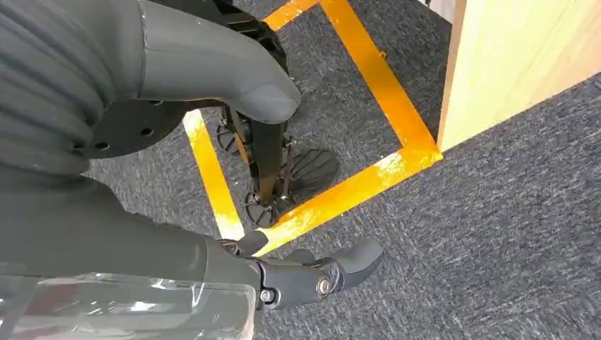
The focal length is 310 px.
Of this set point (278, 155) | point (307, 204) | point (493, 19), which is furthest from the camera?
point (307, 204)

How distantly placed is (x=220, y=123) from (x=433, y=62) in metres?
0.542

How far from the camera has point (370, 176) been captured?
25.78 inches

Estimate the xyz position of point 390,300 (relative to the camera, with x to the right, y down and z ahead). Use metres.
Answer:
(0.173, 0.247, 0.586)

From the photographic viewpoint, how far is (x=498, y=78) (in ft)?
1.303

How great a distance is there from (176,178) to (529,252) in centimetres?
80.7

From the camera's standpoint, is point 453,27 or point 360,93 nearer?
point 453,27

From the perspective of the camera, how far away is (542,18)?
30.6cm

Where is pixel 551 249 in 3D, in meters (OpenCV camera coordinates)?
(0.431, 0.134, 0.522)

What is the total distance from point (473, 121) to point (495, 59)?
192 millimetres

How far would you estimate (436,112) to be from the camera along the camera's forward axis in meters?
0.641

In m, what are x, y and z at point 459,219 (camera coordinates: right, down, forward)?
(0.301, 0.091, 0.579)

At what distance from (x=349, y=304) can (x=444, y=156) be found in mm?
352

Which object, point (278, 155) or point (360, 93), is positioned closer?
point (278, 155)

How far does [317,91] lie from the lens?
0.747 m

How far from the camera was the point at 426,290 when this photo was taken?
57.0 centimetres

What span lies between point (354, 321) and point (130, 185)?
2.319 feet

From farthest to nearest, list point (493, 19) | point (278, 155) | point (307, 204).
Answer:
point (307, 204)
point (278, 155)
point (493, 19)

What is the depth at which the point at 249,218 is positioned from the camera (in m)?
0.736

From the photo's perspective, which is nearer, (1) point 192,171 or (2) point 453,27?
(2) point 453,27

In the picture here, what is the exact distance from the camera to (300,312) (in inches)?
25.01

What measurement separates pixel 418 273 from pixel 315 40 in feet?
1.970

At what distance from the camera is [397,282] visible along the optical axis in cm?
59.0
